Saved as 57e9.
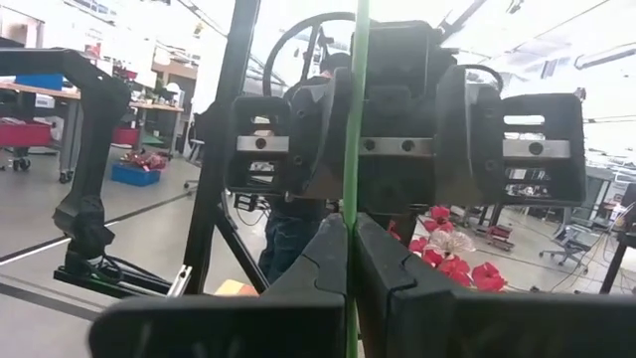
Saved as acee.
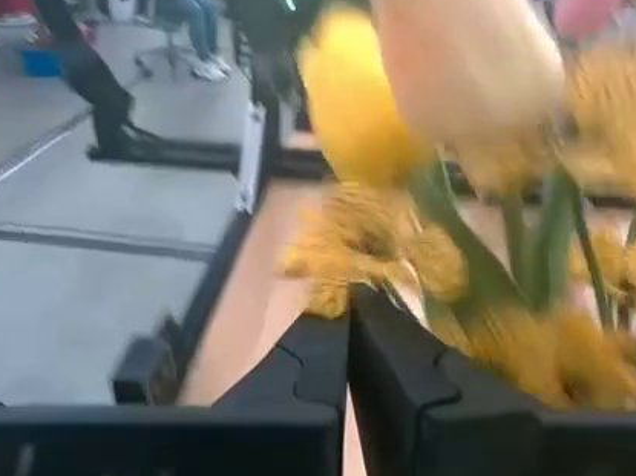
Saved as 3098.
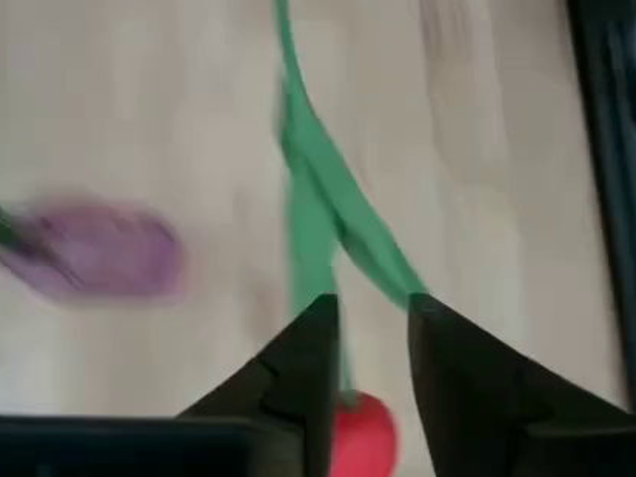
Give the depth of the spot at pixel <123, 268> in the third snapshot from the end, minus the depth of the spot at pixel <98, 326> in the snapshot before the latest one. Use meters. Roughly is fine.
-0.9 metres.
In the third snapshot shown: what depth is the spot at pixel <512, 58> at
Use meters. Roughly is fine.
Approx. 0.3 metres.
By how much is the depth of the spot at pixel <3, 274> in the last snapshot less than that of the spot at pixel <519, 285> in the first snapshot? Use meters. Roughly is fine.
3.0 metres.
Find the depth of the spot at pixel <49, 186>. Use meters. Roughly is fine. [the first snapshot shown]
Approx. 3.2 metres.
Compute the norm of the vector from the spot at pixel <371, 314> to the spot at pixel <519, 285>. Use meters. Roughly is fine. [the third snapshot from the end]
Approx. 4.1 metres.
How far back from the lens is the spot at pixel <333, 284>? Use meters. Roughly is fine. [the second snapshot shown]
Approx. 0.1 metres.
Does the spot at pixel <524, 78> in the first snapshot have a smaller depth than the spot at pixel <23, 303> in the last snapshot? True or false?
False.
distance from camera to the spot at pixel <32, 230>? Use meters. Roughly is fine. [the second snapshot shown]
Approx. 2.0 metres.
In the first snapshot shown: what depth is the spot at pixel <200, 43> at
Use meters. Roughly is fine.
Approx. 4.9 metres.
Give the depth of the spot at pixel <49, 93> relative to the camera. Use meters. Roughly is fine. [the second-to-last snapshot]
Approx. 3.4 metres.
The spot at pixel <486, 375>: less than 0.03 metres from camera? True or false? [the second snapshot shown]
False.
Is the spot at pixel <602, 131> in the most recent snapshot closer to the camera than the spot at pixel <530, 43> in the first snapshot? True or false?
True.
